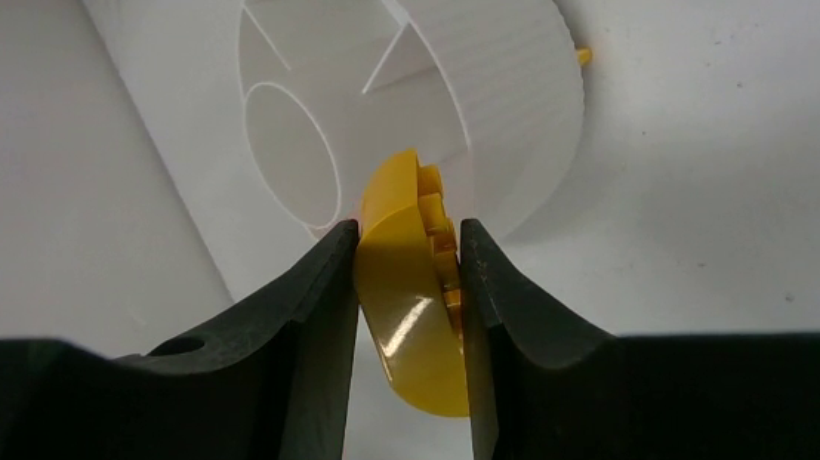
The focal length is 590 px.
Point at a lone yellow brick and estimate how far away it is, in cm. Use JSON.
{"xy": [412, 314], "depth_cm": 13.3}
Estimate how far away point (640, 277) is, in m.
0.281
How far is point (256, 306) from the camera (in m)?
0.090
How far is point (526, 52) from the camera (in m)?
0.212
